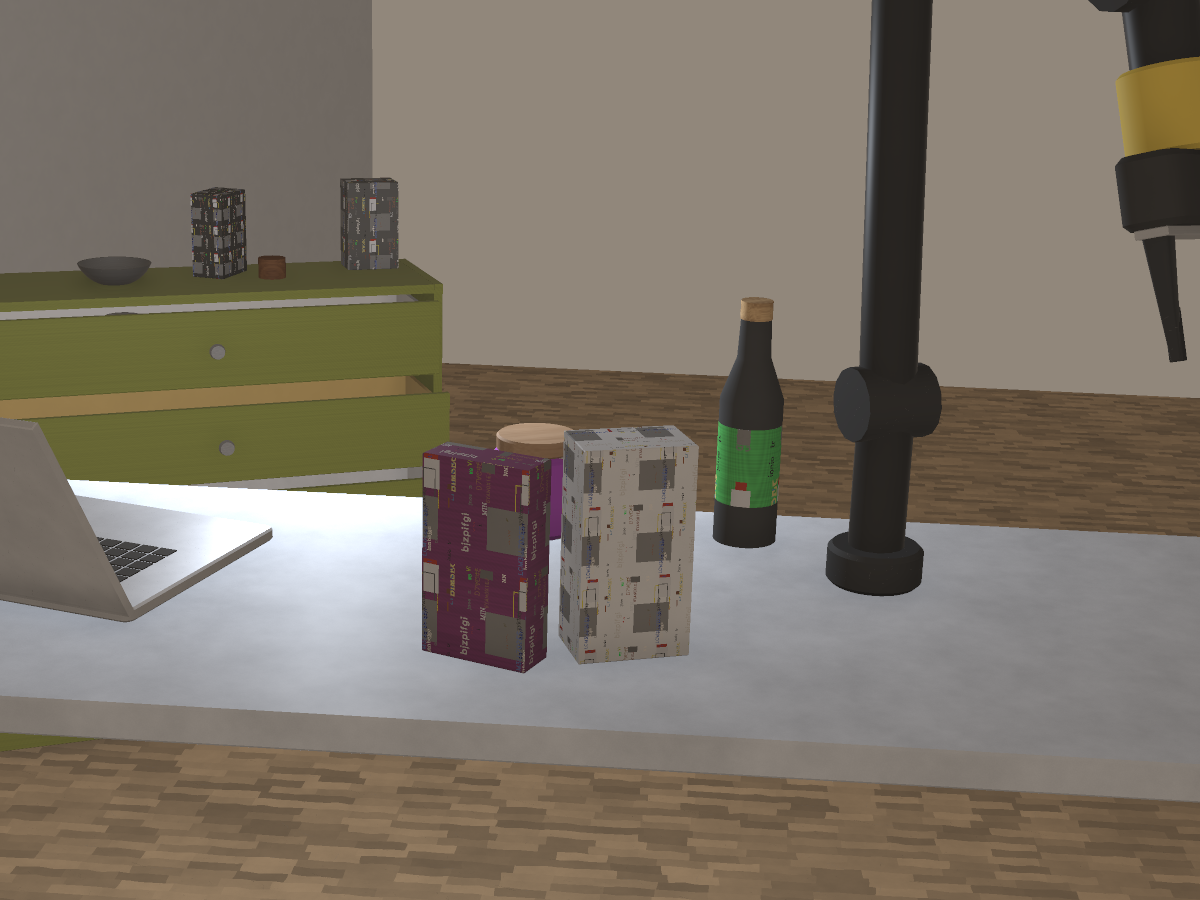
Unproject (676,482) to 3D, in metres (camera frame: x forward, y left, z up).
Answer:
(1.417, -0.059, -0.025)

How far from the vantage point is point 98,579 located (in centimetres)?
145.8

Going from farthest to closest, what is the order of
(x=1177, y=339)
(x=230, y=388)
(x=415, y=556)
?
(x=230, y=388), (x=415, y=556), (x=1177, y=339)

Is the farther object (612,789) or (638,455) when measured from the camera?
(612,789)

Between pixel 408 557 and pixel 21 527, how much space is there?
1.188 ft

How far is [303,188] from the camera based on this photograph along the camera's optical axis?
20.687 ft

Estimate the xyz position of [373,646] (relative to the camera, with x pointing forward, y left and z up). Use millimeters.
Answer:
(1460, 181, -157)

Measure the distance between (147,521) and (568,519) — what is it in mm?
472

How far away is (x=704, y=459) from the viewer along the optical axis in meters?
5.16

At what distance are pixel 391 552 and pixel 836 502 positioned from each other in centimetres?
324.2

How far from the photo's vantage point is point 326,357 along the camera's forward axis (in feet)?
10.81

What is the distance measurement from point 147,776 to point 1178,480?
3.12m

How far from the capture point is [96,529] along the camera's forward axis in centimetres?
167.4

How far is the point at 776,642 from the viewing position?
149.5cm

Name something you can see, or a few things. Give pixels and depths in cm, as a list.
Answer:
- box (485, 555): 140.5 cm

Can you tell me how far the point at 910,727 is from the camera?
1.34 meters

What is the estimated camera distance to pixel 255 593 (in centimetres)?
156.4

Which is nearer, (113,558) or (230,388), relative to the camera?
(113,558)
